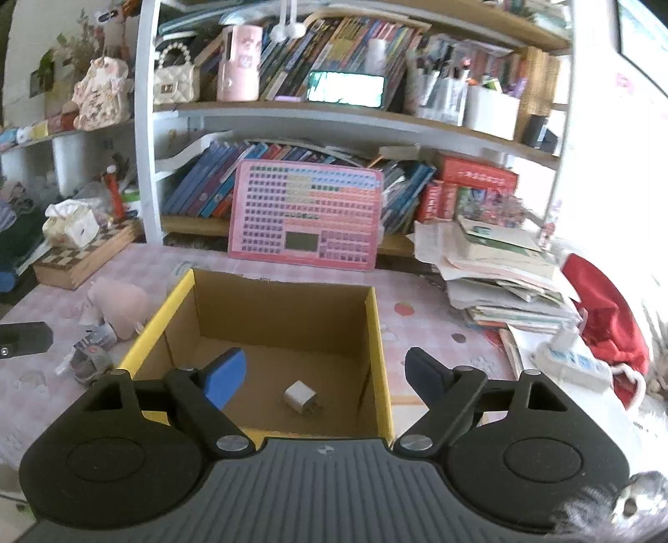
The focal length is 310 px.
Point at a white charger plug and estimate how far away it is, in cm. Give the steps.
Position in the image: (299, 395)
Endpoints: (291, 408), (308, 386)
Size in pixels = √((308 - 291)² + (408 - 386)²) = 28 px
Real size ≈ 3.2 cm
Depth = focal length · real size / size in pixels = 310 · 3.2 / 28 = 35.4 cm
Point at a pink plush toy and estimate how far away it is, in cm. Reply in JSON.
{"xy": [120, 307], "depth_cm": 38.4}
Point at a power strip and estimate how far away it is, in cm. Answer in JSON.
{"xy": [572, 363], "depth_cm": 37.8}
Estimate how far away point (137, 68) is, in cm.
46.9
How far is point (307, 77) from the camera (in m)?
0.569
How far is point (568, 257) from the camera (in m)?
0.747
